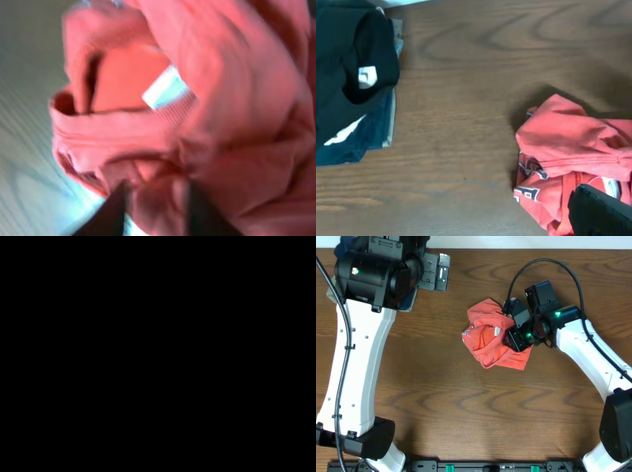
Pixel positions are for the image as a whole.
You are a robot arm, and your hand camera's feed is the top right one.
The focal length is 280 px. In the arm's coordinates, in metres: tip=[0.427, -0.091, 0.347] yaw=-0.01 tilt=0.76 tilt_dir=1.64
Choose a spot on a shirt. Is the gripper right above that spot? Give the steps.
Shirt: at (591, 161)
Spot straight below the gripper: (454, 190)
Gap right in the picture ≈ 0.166 m
Gap up in the picture ≈ 0.035 m
Picture right, in the arm's axes = (cos(yaw), sin(yaw)) = (cos(-0.01), sin(-0.01)) = (1.000, -0.010)
Picture up, in the arm's axes = (-sin(yaw), cos(yaw)) = (0.010, 1.000)
Move = gap right × picture right + gap up × picture up = 0.166 × (1.000, -0.010) + 0.035 × (0.010, 1.000) = (0.166, 0.033) m
Goal = tip + move = (0.427, -0.091) + (0.166, 0.033) = (0.593, -0.058) m
Distance to move = √(0.166² + 0.033²) = 0.169 m
Lined up (within 0.02 m)? 0.169 ≥ 0.02, so no
